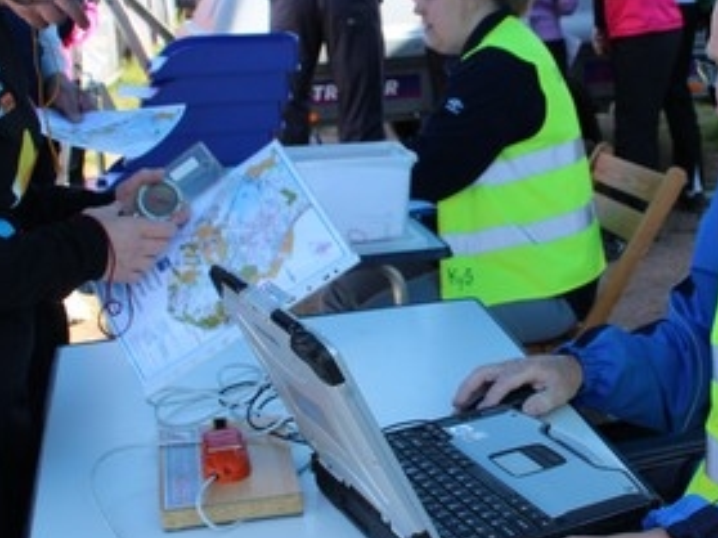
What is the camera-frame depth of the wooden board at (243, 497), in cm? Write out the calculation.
Opposite edges: (158, 492), (298, 473)
True size parallel to the image plane ~ 18.9 cm
Size in pixels = sqrt((298 - 158)**2 + (492 - 473)**2) = 141 px
Focal length ~ 1260 px
Distance from the camera = focal length * true size / size in pixels = 1260 * 18.9 / 141 = 168.9 cm
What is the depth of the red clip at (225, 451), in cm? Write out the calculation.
Opposite edges: (225, 418), (225, 484)
True size parallel to the image plane ~ 9.2 cm
Size in pixels = 484 - 418 = 66 px
Distance from the camera = focal length * true size / size in pixels = 1260 * 9.2 / 66 = 175.6 cm
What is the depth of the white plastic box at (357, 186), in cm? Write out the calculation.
Opposite edges: (286, 154), (414, 155)
True size parallel to the image plane ~ 31.2 cm
Size in pixels = sqrt((414 - 286)**2 + (155 - 154)**2) = 128 px
Distance from the camera = focal length * true size / size in pixels = 1260 * 31.2 / 128 = 307.1 cm
